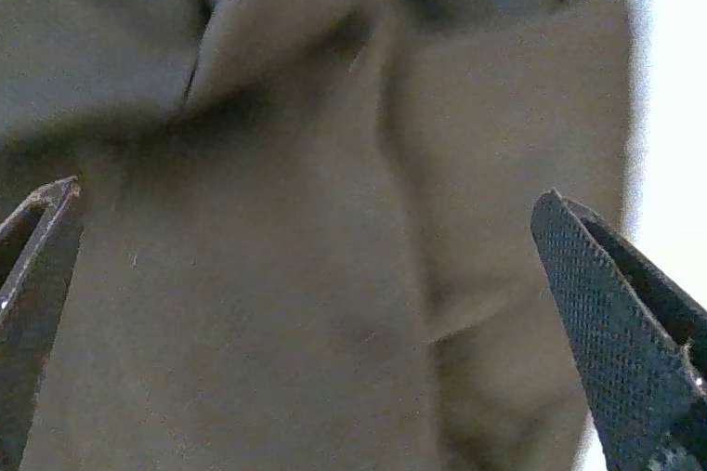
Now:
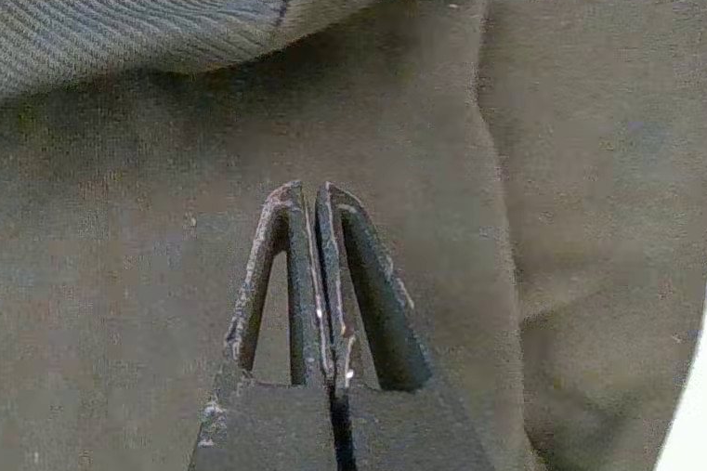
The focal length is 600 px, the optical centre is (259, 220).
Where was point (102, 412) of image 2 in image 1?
[56, 428]
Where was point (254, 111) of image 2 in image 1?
[184, 158]
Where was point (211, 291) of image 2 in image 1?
[150, 317]
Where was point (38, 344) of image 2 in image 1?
out of view
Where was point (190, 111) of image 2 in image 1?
[128, 160]
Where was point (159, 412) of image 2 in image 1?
[106, 427]
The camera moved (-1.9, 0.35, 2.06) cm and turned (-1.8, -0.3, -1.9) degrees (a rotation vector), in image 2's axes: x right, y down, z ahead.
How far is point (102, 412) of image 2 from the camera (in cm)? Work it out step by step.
Match in image 1: (56, 428)
Lens distortion: small
With the camera's turn undone = (56, 428) rotated by (1.8, 0.3, 1.9) degrees = (55, 400)
Disparity in x = 55 - 102 = -47 px
Pixels from centre = 55 - 259 = -204 px
Depth = (focal length × move right - pixels from centre × move ahead) / disparity = (600 × (-1.9) - (-204) × 2.06) / (-47) = (-1140 - (-420.24)) / (-47) = -719.76 / (-47) = 15.3 cm
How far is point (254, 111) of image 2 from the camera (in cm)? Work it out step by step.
Match in image 1: (184, 158)
Lens distortion: small
With the camera's turn undone = (184, 158) rotated by (1.8, 0.3, 1.9) degrees = (189, 137)
Disparity in x = 189 - 254 = -65 px
Pixels from centre = 189 - 259 = -70 px
Depth = (focal length × move right - pixels from centre × move ahead) / disparity = (600 × (-1.9) - (-70) × 2.06) / (-65) = (-1140 - (-144.2)) / (-65) = -995.8 / (-65) = 15.3 cm
